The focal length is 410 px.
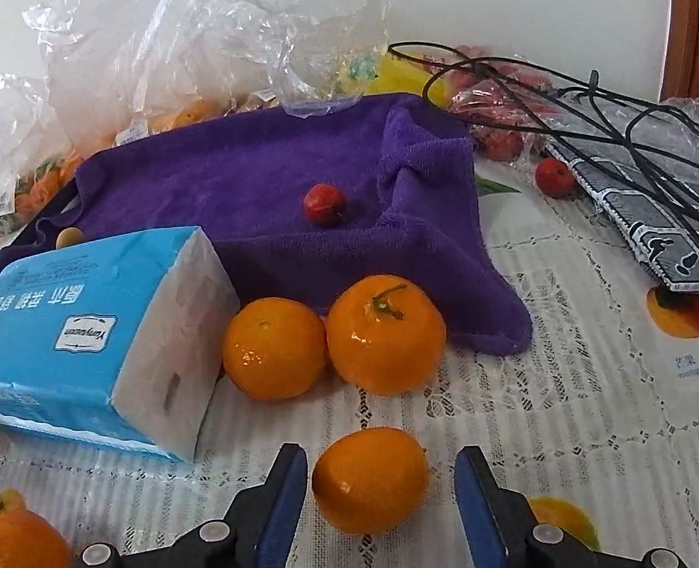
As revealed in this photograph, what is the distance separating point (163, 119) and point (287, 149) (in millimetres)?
150

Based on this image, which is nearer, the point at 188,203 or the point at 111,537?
the point at 111,537

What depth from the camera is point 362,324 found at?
135mm

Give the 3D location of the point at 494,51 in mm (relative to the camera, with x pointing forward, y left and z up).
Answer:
(367, -147, 259)

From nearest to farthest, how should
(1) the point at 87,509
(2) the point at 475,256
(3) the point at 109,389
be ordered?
(3) the point at 109,389
(1) the point at 87,509
(2) the point at 475,256

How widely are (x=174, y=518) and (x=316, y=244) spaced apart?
0.123m

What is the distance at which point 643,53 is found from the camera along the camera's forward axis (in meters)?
0.369

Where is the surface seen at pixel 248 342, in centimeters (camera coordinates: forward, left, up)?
(14.4, 3.7, -2.1)

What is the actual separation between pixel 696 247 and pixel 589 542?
0.172 metres

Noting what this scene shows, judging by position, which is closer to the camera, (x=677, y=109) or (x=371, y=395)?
(x=371, y=395)

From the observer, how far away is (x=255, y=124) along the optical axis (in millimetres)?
339

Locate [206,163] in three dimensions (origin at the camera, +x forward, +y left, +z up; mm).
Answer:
(343, 129, 113)

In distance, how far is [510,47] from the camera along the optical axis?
40.7cm

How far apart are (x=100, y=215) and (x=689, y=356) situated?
43.3 cm

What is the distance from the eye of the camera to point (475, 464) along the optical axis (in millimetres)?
88

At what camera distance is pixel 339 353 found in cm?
14.1

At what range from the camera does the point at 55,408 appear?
0.378 ft

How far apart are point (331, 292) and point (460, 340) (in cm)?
5.9

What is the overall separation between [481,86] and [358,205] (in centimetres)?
16.8

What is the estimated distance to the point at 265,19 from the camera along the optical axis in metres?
0.235

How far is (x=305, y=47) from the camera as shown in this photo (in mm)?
253

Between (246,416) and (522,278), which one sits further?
(522,278)

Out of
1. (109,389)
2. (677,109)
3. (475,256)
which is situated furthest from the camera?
(677,109)
